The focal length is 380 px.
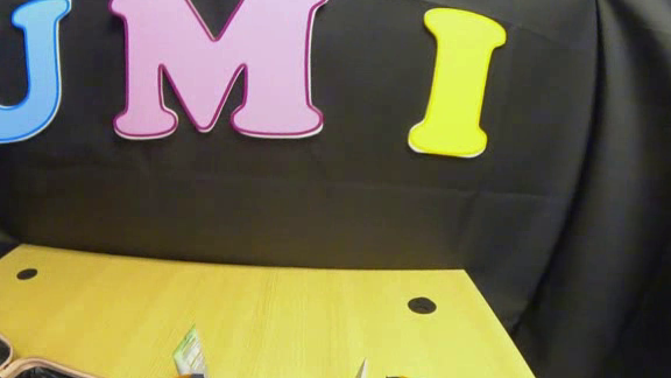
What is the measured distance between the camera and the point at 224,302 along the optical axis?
59.1 cm

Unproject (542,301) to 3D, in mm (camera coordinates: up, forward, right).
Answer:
(-296, 781, 518)

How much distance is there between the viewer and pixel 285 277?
2.261 ft

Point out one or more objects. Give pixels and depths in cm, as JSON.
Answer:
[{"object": "yellow wooden tabletop", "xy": [265, 313], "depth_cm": 57.7}]

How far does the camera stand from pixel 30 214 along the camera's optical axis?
0.606m

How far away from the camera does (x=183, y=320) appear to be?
0.532 m

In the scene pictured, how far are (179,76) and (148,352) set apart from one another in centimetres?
48.4

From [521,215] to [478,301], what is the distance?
22.4 centimetres

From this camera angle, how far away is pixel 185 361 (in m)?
0.316

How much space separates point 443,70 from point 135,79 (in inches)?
19.83

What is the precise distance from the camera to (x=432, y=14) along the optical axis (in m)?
0.548

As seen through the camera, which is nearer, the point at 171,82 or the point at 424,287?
the point at 171,82

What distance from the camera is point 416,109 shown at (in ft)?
1.989

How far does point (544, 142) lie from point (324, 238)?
0.489 metres

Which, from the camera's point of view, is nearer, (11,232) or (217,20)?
(217,20)

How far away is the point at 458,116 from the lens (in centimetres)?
61.9

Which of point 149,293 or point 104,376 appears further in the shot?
point 149,293

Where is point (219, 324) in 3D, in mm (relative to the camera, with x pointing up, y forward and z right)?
(-243, 534, -180)
